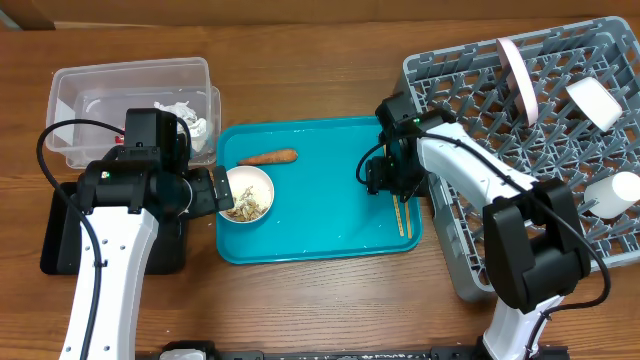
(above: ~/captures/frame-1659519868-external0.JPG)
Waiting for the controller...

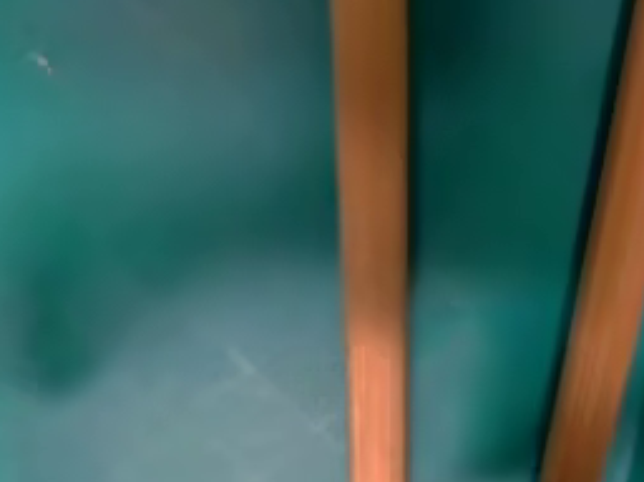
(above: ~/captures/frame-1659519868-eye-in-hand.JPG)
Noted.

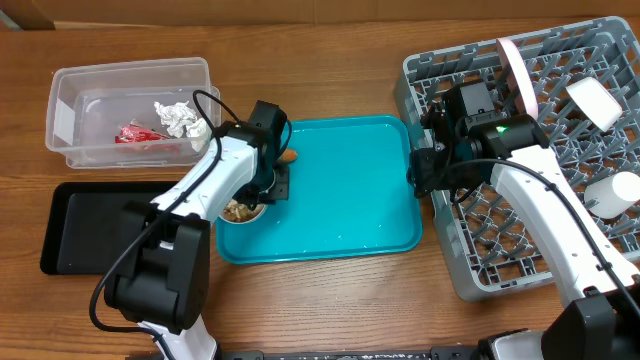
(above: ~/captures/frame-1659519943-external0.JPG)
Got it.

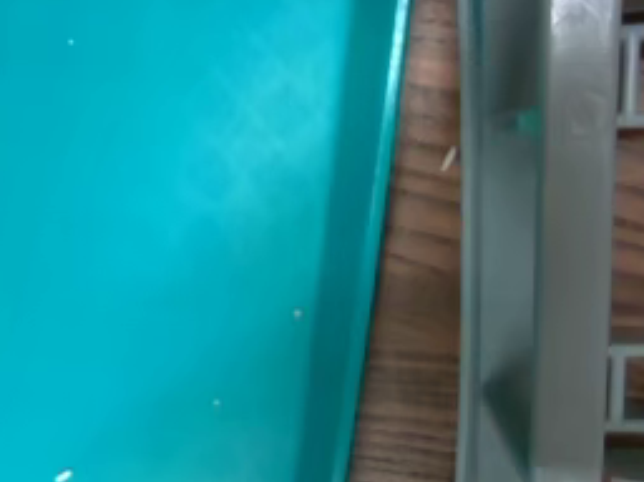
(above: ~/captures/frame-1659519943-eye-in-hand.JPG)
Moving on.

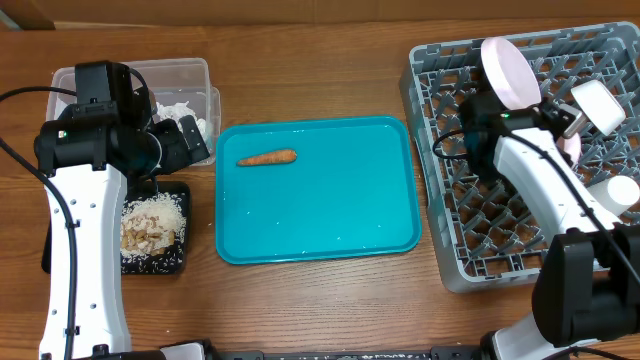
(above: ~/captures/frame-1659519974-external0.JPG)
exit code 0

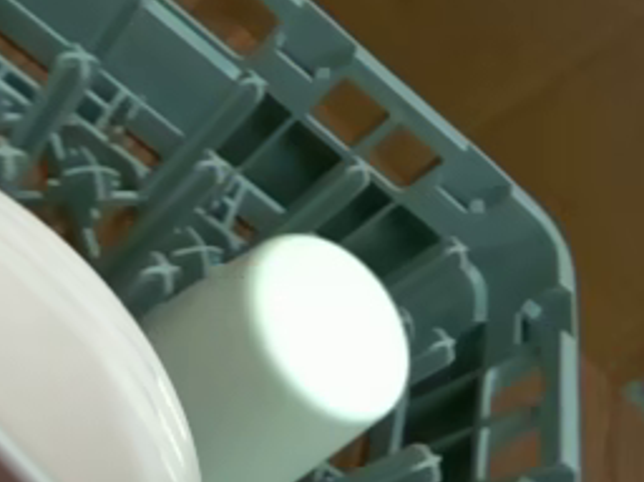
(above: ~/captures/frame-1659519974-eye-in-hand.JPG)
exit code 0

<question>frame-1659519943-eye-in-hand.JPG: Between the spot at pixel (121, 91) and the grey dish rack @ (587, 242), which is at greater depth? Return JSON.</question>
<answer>{"value": "spot at pixel (121, 91)"}</answer>
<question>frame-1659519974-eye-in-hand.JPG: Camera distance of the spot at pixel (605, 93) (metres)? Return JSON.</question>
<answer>{"value_m": 0.476}</answer>
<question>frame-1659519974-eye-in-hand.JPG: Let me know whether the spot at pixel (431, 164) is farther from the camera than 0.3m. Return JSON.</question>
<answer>{"value": true}</answer>
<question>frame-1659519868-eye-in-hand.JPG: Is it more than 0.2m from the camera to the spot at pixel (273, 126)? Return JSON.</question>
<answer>{"value": false}</answer>
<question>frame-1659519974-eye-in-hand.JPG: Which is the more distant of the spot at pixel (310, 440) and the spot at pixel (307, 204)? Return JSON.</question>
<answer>{"value": "spot at pixel (307, 204)"}</answer>
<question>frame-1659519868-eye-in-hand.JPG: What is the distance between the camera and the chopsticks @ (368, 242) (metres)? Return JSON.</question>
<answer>{"value_m": 0.098}</answer>
